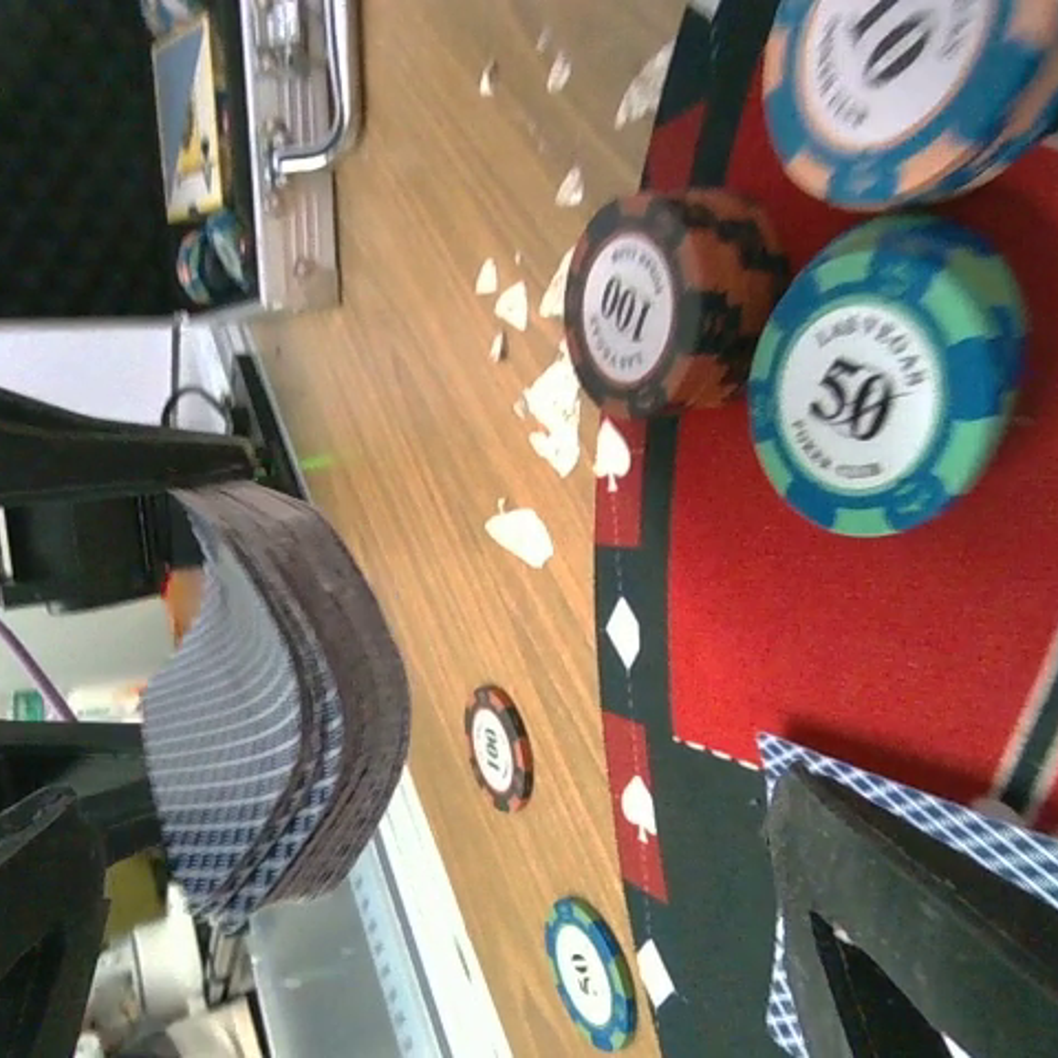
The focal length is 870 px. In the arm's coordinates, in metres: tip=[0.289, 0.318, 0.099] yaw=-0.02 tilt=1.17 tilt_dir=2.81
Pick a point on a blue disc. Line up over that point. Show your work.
Blue disc: pixel (882, 93)
Going straight down, the gripper lands at: (943, 705)
Offset right in the image ≈ -0.003 m
Offset up in the image ≈ 0.084 m
Image right, in the arm's axes = (cos(yaw), sin(yaw)) = (cos(-0.02), sin(-0.02)) = (1.000, -0.020)
Image up, in the arm's axes = (-sin(yaw), cos(yaw)) = (0.020, 1.000)
Move = offset right × image right + offset up × image up = -0.003 × (1.000, -0.020) + 0.084 × (0.020, 1.000) = (-0.001, 0.084) m
Goal = tip + move = (0.289, 0.318) + (-0.001, 0.084) = (0.288, 0.402) m
Distance to move = √((-0.001)² + 0.084²) = 0.084 m
Lined up before the move (within 0.02 m)? 0.084 ≥ 0.02, so no
